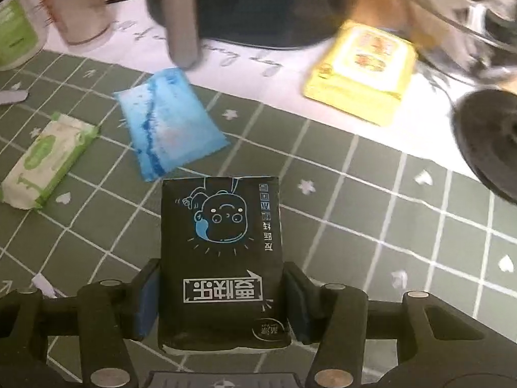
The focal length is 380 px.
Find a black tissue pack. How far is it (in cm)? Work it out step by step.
Position in the image: (222, 257)
Endpoints: (222, 176), (224, 350)
Span in pixels = √((224 - 222)² + (350 - 176)²) = 174 px
Actual span ≈ 6.5 cm
Depth = focal length · actual span / span in pixels = 380 · 6.5 / 174 = 14.2 cm
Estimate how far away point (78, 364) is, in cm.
24.5
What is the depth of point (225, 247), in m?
0.134
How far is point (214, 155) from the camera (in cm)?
34.0
